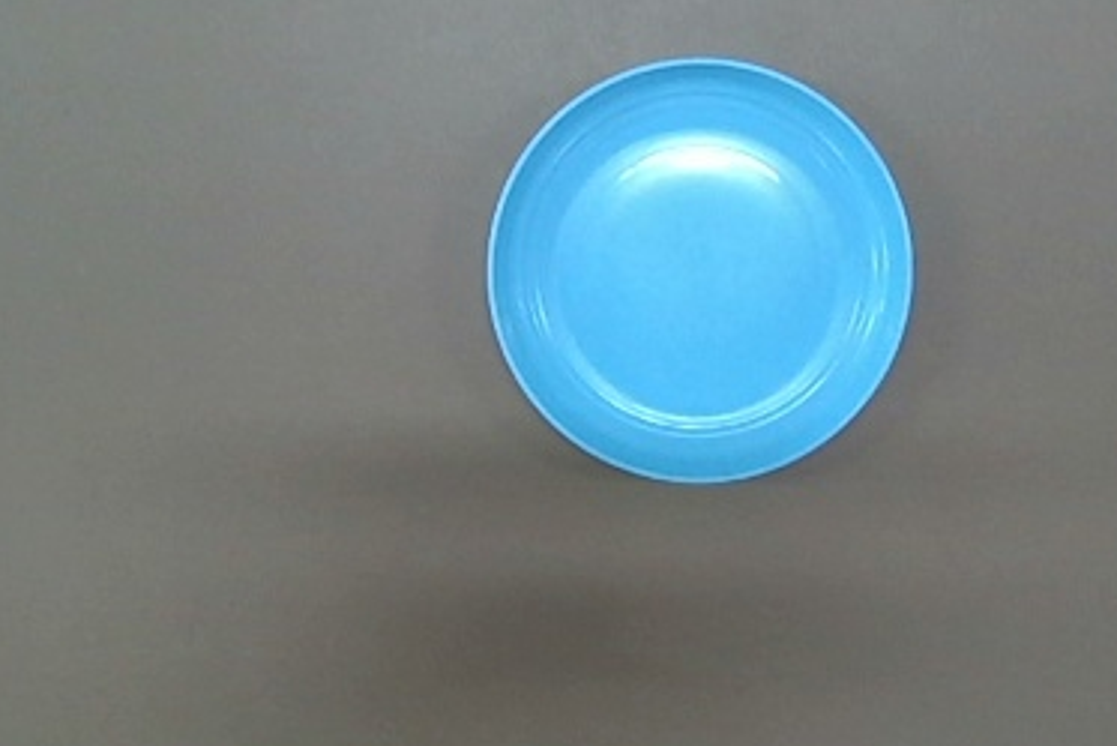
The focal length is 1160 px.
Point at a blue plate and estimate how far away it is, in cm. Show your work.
Location: (699, 241)
Edges: (489, 271), (911, 271)
Size in pixels = 911 - 489 = 422 px
True size ≈ 19.6 cm
Depth = focal length × true size / size in pixels = 1160 × 19.6 / 422 = 53.9 cm
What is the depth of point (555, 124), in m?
0.525
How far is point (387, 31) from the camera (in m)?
0.544
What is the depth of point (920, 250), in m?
0.563
